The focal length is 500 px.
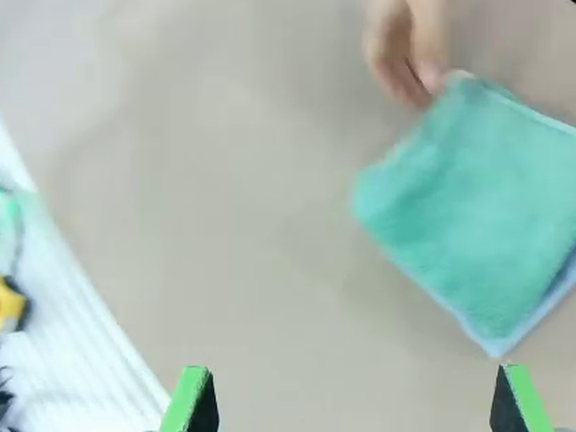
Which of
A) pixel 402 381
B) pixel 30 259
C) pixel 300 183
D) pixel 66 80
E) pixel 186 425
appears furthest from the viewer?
pixel 30 259

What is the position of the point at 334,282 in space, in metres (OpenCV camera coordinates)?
(0.043, 0.062, 0.461)

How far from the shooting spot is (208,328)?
0.501 metres

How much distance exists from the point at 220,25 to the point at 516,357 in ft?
1.584

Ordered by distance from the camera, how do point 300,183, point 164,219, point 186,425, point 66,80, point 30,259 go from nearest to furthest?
point 186,425 → point 300,183 → point 164,219 → point 66,80 → point 30,259

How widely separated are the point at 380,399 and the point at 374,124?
26.1 cm

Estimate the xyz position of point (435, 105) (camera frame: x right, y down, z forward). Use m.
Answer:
(0.124, -0.096, 0.408)

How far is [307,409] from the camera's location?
1.470ft

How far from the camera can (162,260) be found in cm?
53.6

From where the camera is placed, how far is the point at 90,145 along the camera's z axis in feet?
2.006

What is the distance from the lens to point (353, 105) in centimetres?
48.7

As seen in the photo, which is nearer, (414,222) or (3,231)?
(414,222)

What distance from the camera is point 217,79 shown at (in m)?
0.554

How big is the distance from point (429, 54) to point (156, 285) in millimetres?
368

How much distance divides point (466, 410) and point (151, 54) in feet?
1.776

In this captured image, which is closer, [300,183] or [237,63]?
[300,183]

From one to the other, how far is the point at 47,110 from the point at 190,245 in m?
0.337

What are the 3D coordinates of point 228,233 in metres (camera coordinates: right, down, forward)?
(-0.061, 0.017, 0.512)

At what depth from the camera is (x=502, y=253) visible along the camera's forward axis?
367mm

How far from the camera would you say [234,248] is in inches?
19.93

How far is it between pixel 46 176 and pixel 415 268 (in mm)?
514

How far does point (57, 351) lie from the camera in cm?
75.2
